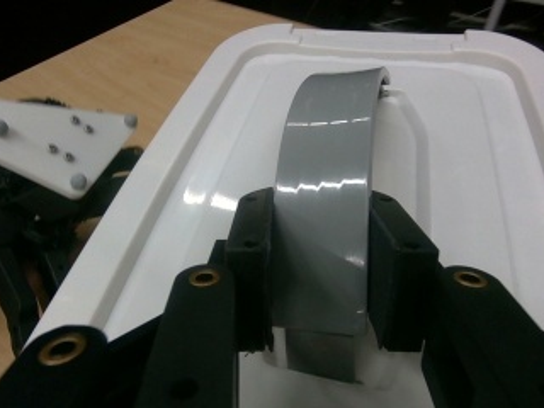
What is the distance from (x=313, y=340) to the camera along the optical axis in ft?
0.319

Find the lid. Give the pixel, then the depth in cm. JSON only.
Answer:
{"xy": [470, 170], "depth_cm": 16.4}

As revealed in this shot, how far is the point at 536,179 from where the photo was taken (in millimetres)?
155

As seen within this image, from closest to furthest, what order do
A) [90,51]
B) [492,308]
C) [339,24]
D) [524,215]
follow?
[492,308]
[524,215]
[90,51]
[339,24]

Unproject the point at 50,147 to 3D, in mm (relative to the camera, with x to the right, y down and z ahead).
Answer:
(-100, -26, 168)

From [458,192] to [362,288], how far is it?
91mm

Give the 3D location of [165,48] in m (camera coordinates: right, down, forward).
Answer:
(-0.155, -0.228, 0.541)

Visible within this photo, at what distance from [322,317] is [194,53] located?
0.512 meters

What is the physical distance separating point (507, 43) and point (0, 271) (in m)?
0.297

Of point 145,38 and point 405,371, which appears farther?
point 145,38

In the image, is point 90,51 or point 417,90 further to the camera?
point 90,51

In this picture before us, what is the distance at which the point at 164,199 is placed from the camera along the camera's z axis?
6.29 inches

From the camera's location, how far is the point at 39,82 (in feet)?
1.622

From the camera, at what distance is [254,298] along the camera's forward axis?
0.075 meters

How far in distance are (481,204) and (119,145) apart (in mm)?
169

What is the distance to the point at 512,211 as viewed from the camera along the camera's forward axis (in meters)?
0.141

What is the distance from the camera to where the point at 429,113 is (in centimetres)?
18.9

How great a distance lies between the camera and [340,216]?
0.092m
